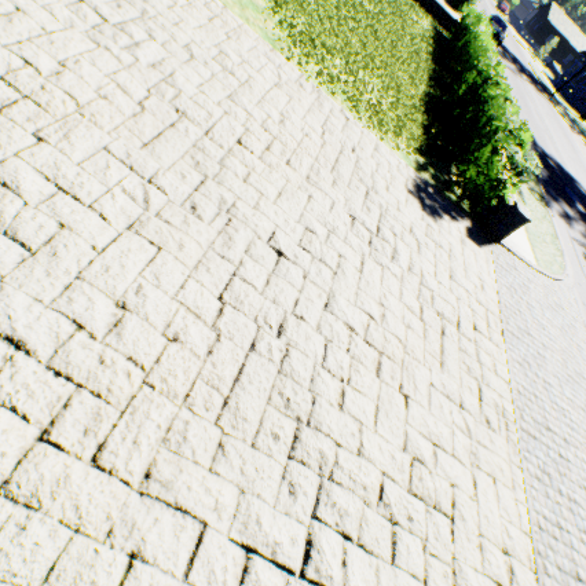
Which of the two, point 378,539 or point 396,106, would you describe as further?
point 396,106

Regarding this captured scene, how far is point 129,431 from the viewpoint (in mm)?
3568

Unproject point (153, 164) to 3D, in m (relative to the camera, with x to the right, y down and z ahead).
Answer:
(-1.64, -1.54, 5.20)

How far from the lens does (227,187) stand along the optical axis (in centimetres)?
575

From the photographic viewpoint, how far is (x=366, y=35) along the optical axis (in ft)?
44.4

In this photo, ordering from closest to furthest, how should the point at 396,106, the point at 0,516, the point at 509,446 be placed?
the point at 0,516, the point at 509,446, the point at 396,106

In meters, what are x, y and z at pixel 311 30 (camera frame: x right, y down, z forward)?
(0.49, -6.74, 10.85)

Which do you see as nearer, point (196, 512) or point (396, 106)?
point (196, 512)

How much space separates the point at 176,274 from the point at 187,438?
1632 mm

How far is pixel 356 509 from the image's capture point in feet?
14.3

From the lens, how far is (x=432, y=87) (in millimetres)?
15115

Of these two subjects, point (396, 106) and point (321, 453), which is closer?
point (321, 453)

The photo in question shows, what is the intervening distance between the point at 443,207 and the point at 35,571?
30.2 ft

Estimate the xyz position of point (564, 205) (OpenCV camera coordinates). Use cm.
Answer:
(1127, -365, 1743)

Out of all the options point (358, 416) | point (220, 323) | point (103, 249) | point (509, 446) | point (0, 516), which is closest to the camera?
point (0, 516)

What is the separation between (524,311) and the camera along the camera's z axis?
9.11 m

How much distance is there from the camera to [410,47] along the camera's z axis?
16.5m

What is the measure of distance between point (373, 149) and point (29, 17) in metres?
6.27

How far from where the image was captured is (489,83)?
12782mm

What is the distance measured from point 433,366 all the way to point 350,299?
160 cm

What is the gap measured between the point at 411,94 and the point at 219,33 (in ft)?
23.6

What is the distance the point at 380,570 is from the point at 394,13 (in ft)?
67.9

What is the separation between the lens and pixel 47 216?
161 inches
